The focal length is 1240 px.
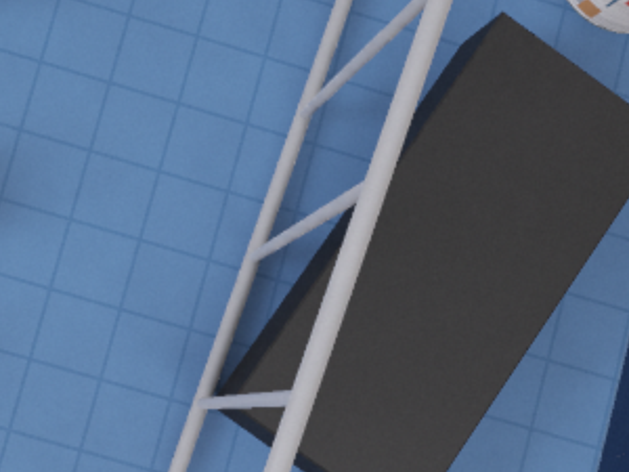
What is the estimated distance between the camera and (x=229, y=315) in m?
0.43

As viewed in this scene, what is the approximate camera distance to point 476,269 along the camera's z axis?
41.9 centimetres

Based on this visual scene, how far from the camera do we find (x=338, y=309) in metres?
0.29

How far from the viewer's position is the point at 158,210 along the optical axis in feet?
1.42

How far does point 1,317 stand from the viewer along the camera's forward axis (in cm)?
41.4

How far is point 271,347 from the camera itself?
0.40m

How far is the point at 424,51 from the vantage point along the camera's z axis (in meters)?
0.30

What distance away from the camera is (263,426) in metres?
0.39

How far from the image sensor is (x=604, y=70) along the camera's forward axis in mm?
483
